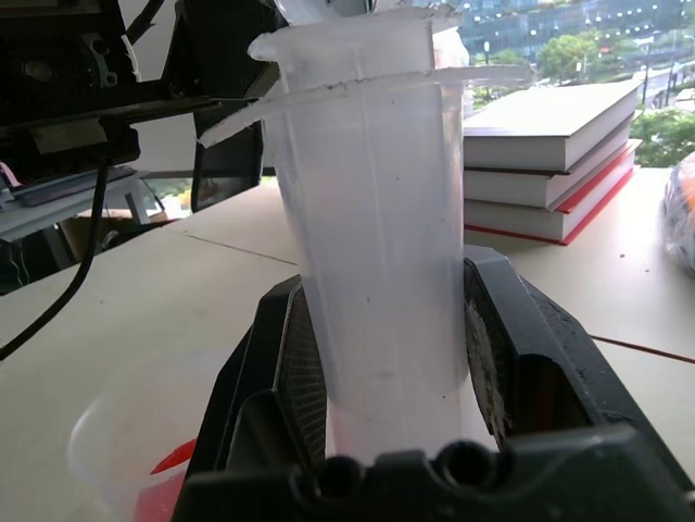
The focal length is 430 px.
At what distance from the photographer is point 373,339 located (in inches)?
3.26

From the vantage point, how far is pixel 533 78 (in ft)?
0.255

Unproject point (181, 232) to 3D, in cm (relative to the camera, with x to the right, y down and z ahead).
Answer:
(-22.7, -4.0, 60.7)

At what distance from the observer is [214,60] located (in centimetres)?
12.7

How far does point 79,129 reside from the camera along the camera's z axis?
5.17 inches

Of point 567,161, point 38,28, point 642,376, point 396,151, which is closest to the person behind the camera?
point 396,151

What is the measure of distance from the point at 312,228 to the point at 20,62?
0.341 ft

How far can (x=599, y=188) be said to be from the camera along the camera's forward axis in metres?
0.423

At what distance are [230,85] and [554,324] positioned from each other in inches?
4.34

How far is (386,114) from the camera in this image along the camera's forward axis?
0.227 feet

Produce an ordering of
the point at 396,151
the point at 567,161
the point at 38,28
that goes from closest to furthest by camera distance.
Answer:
the point at 396,151
the point at 38,28
the point at 567,161

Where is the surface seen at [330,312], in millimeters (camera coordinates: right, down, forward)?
(-2, 10, 83)

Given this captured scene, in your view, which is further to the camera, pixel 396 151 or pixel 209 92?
pixel 209 92

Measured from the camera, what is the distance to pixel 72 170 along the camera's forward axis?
14.1cm

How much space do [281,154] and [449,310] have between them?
43 mm

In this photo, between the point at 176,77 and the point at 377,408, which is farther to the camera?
the point at 176,77

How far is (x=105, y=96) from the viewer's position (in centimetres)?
12.8

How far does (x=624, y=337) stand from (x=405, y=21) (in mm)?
283

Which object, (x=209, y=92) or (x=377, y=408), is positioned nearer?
(x=377, y=408)

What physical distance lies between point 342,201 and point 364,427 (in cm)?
5.2

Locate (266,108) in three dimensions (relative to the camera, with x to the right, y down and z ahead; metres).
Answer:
(-0.013, -0.025, 0.071)

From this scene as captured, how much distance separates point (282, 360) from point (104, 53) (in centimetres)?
11.5

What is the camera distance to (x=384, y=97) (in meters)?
0.068
